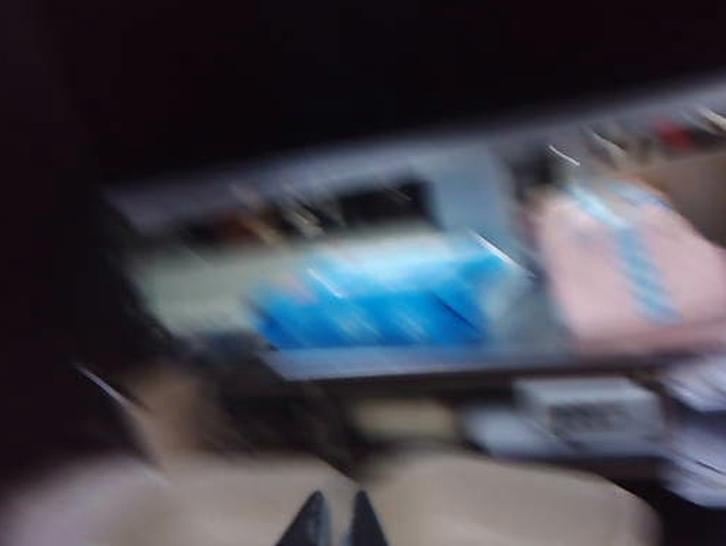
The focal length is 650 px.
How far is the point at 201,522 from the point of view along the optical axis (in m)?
0.550

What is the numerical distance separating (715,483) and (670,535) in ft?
0.148

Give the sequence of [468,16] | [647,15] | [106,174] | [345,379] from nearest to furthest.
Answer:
[647,15]
[468,16]
[345,379]
[106,174]

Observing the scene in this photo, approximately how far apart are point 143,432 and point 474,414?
12.03 inches

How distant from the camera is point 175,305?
0.730 m

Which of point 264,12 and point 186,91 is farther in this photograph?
point 186,91

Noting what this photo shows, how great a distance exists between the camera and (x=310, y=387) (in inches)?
20.14

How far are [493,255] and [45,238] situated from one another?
41.8 centimetres

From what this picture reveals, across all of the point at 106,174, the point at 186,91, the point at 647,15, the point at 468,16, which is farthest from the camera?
the point at 106,174

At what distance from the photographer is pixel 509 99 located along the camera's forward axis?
0.452 meters

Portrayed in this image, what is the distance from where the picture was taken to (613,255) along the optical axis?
1.342 ft

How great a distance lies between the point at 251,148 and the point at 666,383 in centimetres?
37.0

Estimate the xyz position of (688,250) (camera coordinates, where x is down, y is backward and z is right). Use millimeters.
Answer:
(-14, -391, 200)

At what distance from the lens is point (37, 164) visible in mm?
621

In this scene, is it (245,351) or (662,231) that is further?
(245,351)

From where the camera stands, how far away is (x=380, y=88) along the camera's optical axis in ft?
1.618

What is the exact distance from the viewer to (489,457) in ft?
1.542

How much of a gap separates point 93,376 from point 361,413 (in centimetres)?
29.4

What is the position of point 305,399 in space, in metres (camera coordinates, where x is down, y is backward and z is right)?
(0.098, -0.515, -0.044)

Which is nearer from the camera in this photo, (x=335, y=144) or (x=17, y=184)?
(x=335, y=144)

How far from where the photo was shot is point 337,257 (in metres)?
0.610

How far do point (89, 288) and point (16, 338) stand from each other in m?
0.079

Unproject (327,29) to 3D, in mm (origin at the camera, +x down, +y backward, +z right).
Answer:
(-186, -495, -27)
